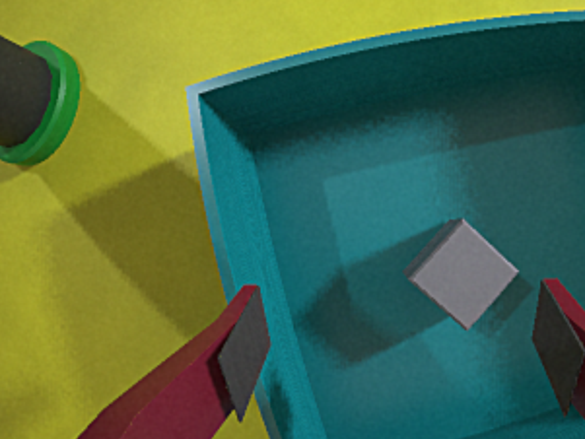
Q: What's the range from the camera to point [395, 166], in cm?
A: About 23.2 cm.
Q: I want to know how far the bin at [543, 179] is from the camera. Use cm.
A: About 21.6 cm.
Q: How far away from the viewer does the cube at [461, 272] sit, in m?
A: About 0.187 m.
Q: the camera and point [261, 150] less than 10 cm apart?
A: No.
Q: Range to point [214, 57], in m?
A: About 0.256 m.
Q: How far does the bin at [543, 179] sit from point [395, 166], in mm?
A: About 88 mm.
